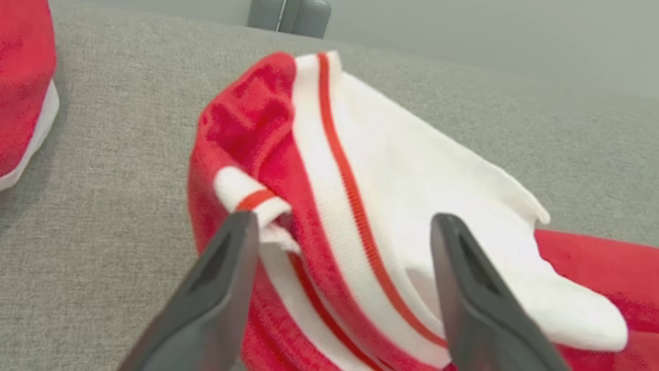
Q: distance between the spot at pixel (170, 363) and the spot at pixel (163, 24)? Answer in centimeters. Reply in plain English.
Answer:
Estimated: 32.8 centimeters.
How far does the camera sit from the spot at pixel (514, 29)? Answer in centimeters. Reply in plain English.
Answer:
Estimated at 77.4 centimeters.
Depth estimate for the spot at pixel (170, 363), please. Answer in centimeters. Reply in plain English.
Answer:
The spot at pixel (170, 363) sits about 6.9 centimeters away.
closer to camera: the spot at pixel (163, 24) or the spot at pixel (26, 148)? Reply in plain English.
Answer:
The spot at pixel (26, 148) is in front.
